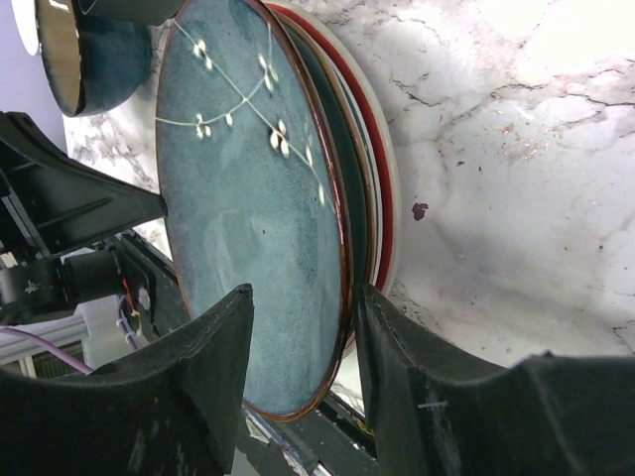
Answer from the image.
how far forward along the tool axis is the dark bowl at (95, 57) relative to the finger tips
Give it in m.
Still 0.22 meters.

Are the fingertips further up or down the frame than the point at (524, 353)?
In the frame, the fingertips appear further up.

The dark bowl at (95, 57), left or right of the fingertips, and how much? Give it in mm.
Roughly 169 millimeters left for the dark bowl at (95, 57).

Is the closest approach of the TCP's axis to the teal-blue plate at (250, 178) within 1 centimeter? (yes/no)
No

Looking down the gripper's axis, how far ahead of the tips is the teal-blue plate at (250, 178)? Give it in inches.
3 inches more.

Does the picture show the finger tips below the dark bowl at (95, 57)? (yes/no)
Yes.

